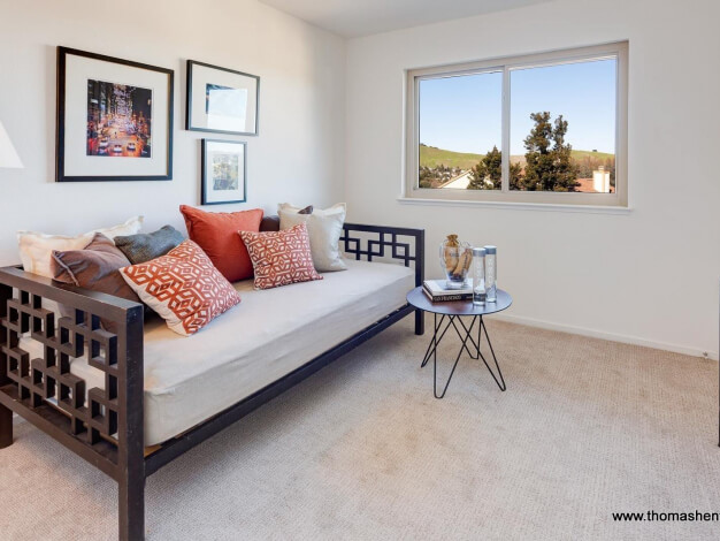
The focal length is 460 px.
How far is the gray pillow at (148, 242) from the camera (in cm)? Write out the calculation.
Edge pixels: (121, 251), (184, 236)
Physical size ≈ 31.3 cm
Apparent size = sqrt((184 - 121)^2 + (251 - 236)^2) = 65 px
Distance from the camera = focal length * physical size / apparent size = 460 * 31.3 / 65 = 221.5 cm
